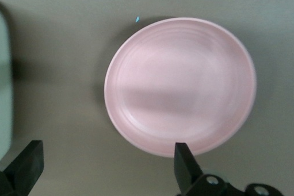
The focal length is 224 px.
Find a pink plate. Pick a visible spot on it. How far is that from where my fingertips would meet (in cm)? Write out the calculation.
Where the fingertips would meet: pixel (109, 154), depth ≈ 16.4 cm
Pink plate: pixel (179, 86), depth ≈ 31.9 cm
Forward = object depth - fingertip depth = 31.9 - 16.4 = 15.5 cm
Right of the fingertips ≈ 9.1 cm
Down from the fingertips ≈ -3.9 cm
Distance = sqrt(forward^2 + right^2 + down^2) = sqrt(15.5^2 + 9.1^2 + (-3.9)^2) = 18.4 cm
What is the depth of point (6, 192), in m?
0.09
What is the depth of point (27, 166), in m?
0.13
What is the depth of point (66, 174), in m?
0.37
